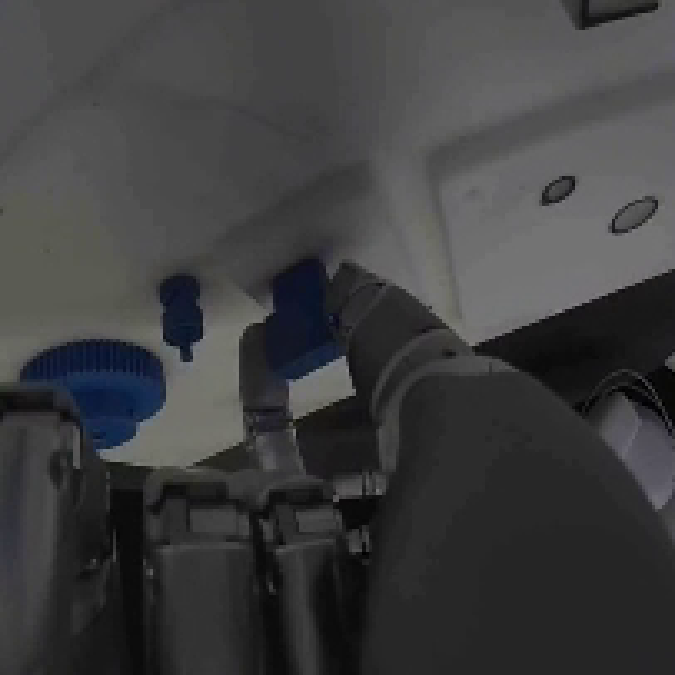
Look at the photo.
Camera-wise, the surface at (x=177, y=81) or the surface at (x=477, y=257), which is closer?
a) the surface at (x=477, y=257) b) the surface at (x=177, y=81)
b
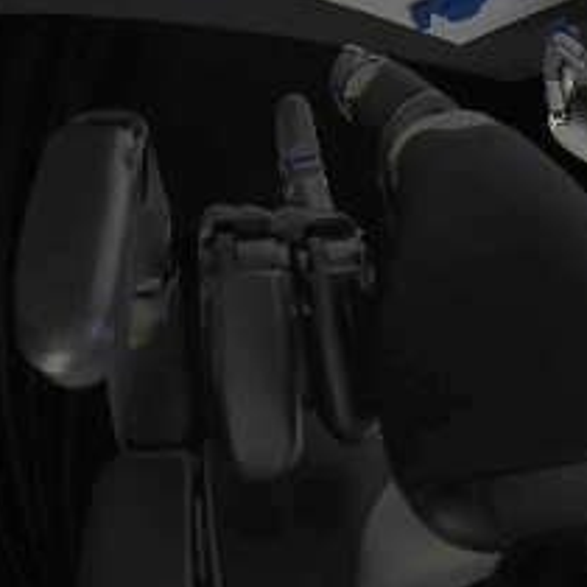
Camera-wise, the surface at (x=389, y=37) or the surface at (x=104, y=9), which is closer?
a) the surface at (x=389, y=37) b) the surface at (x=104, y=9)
b
